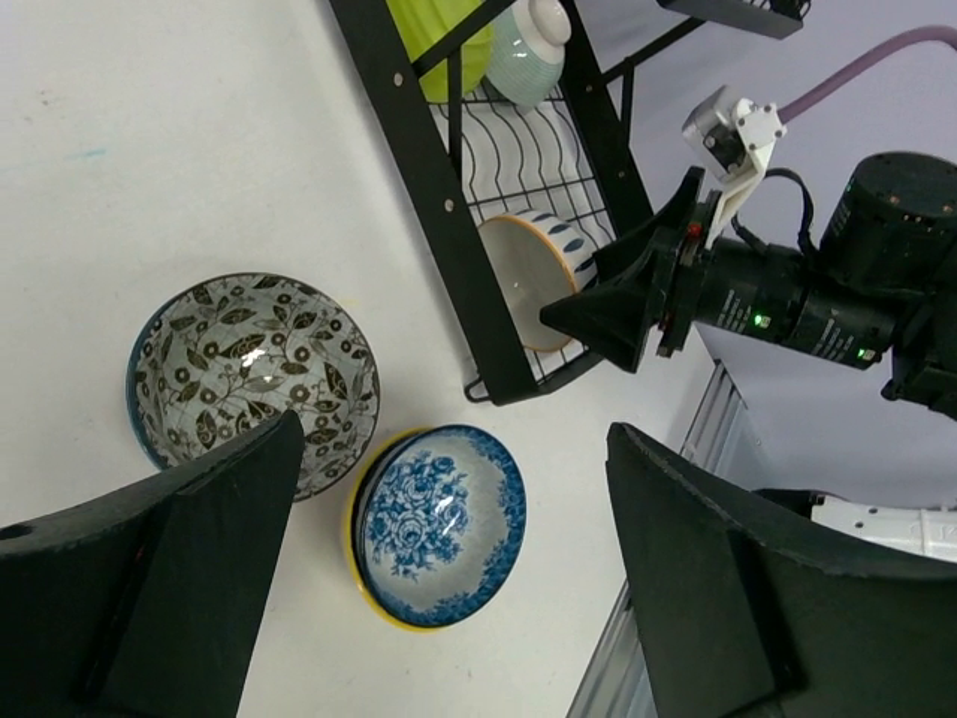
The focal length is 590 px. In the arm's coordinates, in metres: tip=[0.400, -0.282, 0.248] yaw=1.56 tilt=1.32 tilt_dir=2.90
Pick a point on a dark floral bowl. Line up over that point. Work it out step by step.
Dark floral bowl: at (241, 350)
Spot straight below the gripper: (177, 504)
Gap right in the image ≈ 0.010 m
Gap up in the image ≈ 0.082 m
Image right, in the arm's axes = (cos(yaw), sin(yaw)) = (cos(1.56), sin(1.56)) = (0.011, 1.000)
Image up, in the arm's axes = (-sin(yaw), cos(yaw)) = (-1.000, 0.011)
Move = gap right * image right + gap up * image up = 0.010 * (0.011, 1.000) + 0.082 * (-1.000, 0.011) = (-0.082, 0.011) m
Goal = tip + move = (0.400, -0.282) + (-0.082, 0.011) = (0.318, -0.271) m
Length of the move = sqrt((-0.082)^2 + 0.011^2) = 0.083 m
Lined up before moving (within 0.02 m)? 0.083 >= 0.02, so no
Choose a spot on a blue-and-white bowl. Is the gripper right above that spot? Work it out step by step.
Blue-and-white bowl: at (437, 545)
Spot straight below the gripper: (177, 504)
Gap right in the image ≈ 0.161 m
Gap up in the image ≈ -0.013 m
Image right, in the arm's axes = (cos(yaw), sin(yaw)) = (cos(1.56), sin(1.56)) = (0.011, 1.000)
Image up, in the arm's axes = (-sin(yaw), cos(yaw)) = (-1.000, 0.011)
Move = gap right * image right + gap up * image up = 0.161 * (0.011, 1.000) + (-0.013) * (-1.000, 0.011) = (0.015, 0.161) m
Goal = tip + move = (0.400, -0.282) + (0.015, 0.161) = (0.415, -0.121) m
Length of the move = sqrt(0.015^2 + 0.161^2) = 0.162 m
Lined up (within 0.02 m)? 0.162 >= 0.02, so no
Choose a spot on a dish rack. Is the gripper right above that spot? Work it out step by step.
Dish rack: at (480, 157)
Spot straight below the gripper: (177, 504)
Gap right in the image ≈ 0.186 m
Gap up in the image ≈ 0.313 m
Image right, in the arm's axes = (cos(yaw), sin(yaw)) = (cos(1.56), sin(1.56)) = (0.011, 1.000)
Image up, in the arm's axes = (-sin(yaw), cos(yaw)) = (-1.000, 0.011)
Move = gap right * image right + gap up * image up = 0.186 * (0.011, 1.000) + 0.313 * (-1.000, 0.011) = (-0.311, 0.189) m
Goal = tip + move = (0.400, -0.282) + (-0.311, 0.189) = (0.089, -0.093) m
Length of the move = sqrt((-0.311)^2 + 0.189^2) = 0.364 m
Lined up (within 0.02 m)? 0.364 >= 0.02, so no
